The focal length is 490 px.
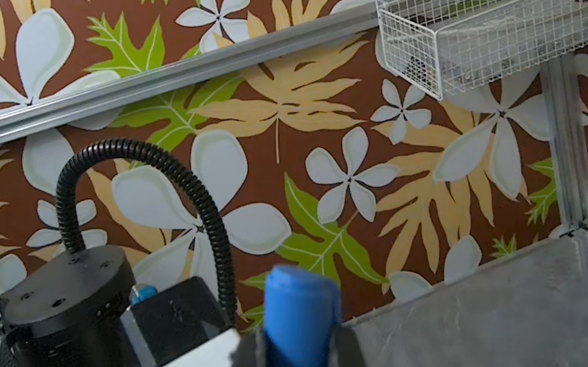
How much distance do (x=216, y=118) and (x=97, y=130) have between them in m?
0.16

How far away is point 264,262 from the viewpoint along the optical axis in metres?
0.77

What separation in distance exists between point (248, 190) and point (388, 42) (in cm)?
28.1

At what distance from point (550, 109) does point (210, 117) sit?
1.816 feet

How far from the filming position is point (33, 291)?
24.9 centimetres

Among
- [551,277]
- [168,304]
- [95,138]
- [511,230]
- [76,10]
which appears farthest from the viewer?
[511,230]

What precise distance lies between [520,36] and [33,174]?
63.9cm

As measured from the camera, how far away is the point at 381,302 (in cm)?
84.9

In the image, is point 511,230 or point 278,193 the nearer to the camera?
point 278,193

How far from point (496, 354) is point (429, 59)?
13.78 inches

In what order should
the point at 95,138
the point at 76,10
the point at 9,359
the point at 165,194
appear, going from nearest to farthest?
1. the point at 9,359
2. the point at 76,10
3. the point at 95,138
4. the point at 165,194

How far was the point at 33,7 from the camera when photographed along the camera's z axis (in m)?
0.57

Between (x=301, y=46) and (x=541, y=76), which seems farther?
(x=541, y=76)

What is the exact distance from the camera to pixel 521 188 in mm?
847

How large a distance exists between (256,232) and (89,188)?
24.3 centimetres

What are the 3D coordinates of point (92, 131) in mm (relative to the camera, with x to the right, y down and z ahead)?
(-267, -67, 640)

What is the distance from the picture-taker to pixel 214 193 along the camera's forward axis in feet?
2.34

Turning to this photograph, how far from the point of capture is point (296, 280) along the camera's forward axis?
0.09m

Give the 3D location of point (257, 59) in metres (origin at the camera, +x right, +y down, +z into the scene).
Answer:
(-0.049, -0.158, 0.638)

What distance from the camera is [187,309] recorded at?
0.18 m

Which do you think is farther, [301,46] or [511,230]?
[511,230]

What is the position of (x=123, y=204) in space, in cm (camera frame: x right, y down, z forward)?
(-23.6, 2.2, 68.5)

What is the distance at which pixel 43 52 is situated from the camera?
0.59m
